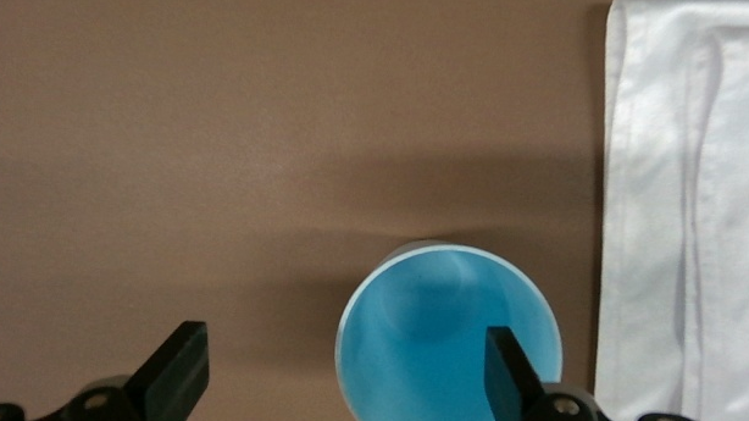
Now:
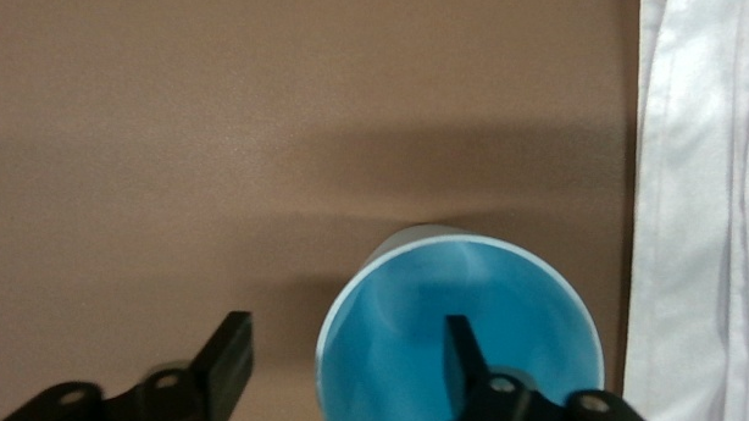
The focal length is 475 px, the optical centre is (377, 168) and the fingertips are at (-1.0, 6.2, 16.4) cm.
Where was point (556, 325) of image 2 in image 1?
[531, 327]
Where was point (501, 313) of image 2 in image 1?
[488, 315]
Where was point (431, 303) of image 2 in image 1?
[428, 306]
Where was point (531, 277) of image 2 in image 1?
[512, 285]
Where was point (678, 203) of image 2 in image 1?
[640, 223]
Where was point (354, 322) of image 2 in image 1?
[362, 320]
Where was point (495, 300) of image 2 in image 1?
[483, 305]
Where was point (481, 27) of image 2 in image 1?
[472, 74]
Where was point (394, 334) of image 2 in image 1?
[397, 333]
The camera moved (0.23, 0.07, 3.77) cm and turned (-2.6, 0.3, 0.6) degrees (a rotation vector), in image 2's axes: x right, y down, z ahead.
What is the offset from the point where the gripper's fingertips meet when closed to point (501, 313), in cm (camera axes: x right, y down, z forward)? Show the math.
In image 1: (488, 315)
Lens distortion: small
With the camera's turn undone = (488, 315) rotated by (2.6, -0.3, -0.6) degrees = (485, 290)
Parallax in y = 290 - 313 = -23 px
Pixels from centre = 290 - 168 = 122 px
Depth = (focal length * move down - pixels from centre * move ahead) / parallax = (475 * 0.07 - 122 * 3.77) / (-23) = (33.25 - 459.94) / (-23) = -426.69 / (-23) = 18.6 cm
Right of the camera = (x - centre x) * depth / focal length = (501 - 377) * 18.6 / 475 = 4.9 cm
Down from the camera = (y - centre y) * depth / focal length = (313 - 168) * 18.6 / 475 = 5.7 cm
Offset = (right, down, depth) - fingertips = (4.9, 5.7, 18.6) - (-1.0, 6.2, 16.4) = (5.9, -0.5, 2.2) cm
Would the fingertips close on that exact spot? no
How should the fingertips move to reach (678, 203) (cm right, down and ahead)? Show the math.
In image 1: (640, 223)
Lens distortion: small
With the camera's turn undone = (640, 223) rotated by (2.6, -0.3, -0.6) degrees = (636, 198)
Parallax in x = 636 - 678 = -42 px
Pixels from centre = 636 - 377 = 259 px
Depth = (focal length * move right - pixels from centre * move ahead) / parallax = (475 * 0.23 - 259 * 3.77) / (-42) = (109.25 - 976.43) / (-42) = -867.18 / (-42) = 20.6 cm
Right of the camera ≈ 13.3 cm
Down from the camera ≈ 1.5 cm
Offset = (right, down, depth) - fingertips = (13.3, 1.5, 20.6) - (-1.0, 6.2, 16.4) = (14.3, -4.7, 4.2) cm
Would the fingertips close on that exact spot? no
